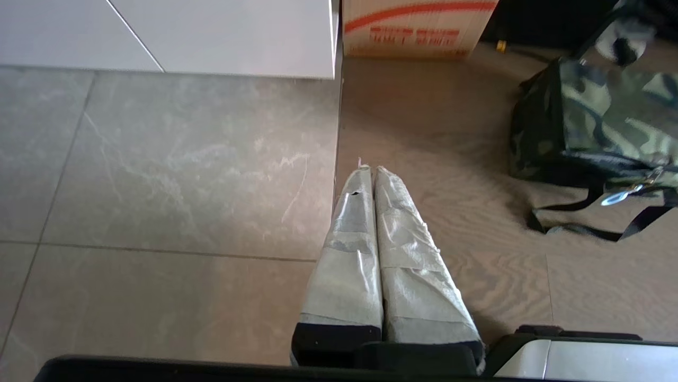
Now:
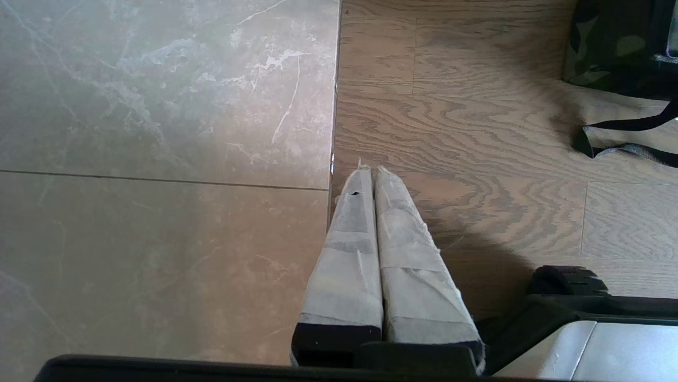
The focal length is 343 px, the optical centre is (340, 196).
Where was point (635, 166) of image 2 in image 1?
[581, 242]
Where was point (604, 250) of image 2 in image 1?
[573, 316]
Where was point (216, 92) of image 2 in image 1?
[240, 182]
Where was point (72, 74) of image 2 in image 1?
[127, 168]
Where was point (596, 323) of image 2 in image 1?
[551, 342]
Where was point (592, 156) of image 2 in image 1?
[544, 233]
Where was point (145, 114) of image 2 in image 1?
[179, 199]
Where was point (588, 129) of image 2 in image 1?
[537, 212]
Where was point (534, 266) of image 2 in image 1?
[513, 332]
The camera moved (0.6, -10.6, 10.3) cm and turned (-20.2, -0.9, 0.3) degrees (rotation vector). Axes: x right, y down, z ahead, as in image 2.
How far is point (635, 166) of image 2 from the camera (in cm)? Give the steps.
In image 1: (581, 242)
Lens distortion: small
Without the rotation = (581, 242) rotated by (20.2, 0.9, -0.3) degrees = (593, 118)
Shift in y = 118 - 166 = -48 px
Pixels from centre = 118 - 196 = -78 px
Depth = (focal length * move down - pixels from centre * move ahead) / shift = (343 * (-10.6) - (-78) * 10.3) / (-48) = (-3635.8 - (-803.4)) / (-48) = -2832.4 / (-48) = 59.0 cm
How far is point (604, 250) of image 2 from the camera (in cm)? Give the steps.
In image 1: (573, 316)
Lens distortion: small
Without the rotation = (573, 316) rotated by (20.2, 0.9, -0.3) degrees = (568, 190)
Shift in y = 190 - 250 = -60 px
Pixels from centre = 190 - 196 = -6 px
Depth = (focal length * move down - pixels from centre * move ahead) / shift = (343 * (-10.6) - (-6) * 10.3) / (-60) = (-3635.8 - (-61.8)) / (-60) = -3574 / (-60) = 59.6 cm
